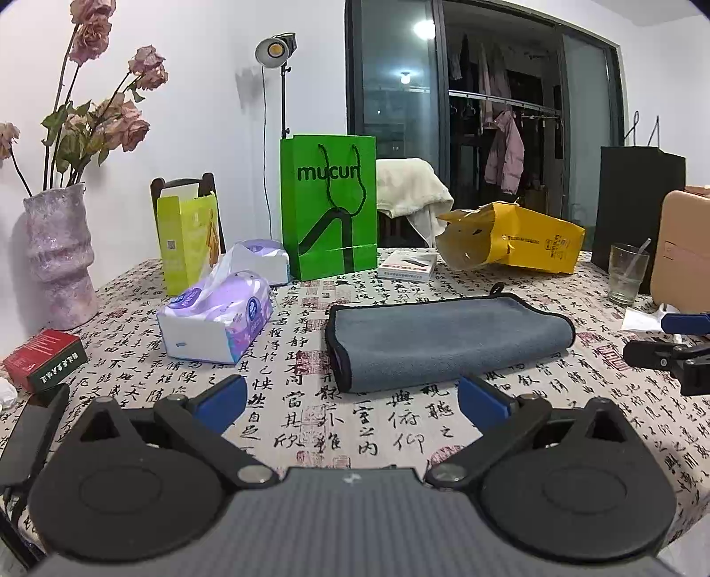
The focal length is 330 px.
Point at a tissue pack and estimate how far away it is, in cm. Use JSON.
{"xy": [215, 319], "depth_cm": 32.9}
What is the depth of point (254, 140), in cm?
169.0
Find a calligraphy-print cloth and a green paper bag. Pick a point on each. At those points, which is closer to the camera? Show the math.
Calligraphy-print cloth: at (297, 419), depth ≈ 27.3 cm
Green paper bag: at (329, 179), depth ≈ 57.3 cm
Compare the depths: 27.3 < 57.3
Closer to the camera: calligraphy-print cloth
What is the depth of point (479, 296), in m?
0.502
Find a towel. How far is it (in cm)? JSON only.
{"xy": [410, 191], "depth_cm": 146.1}
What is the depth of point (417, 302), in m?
0.514
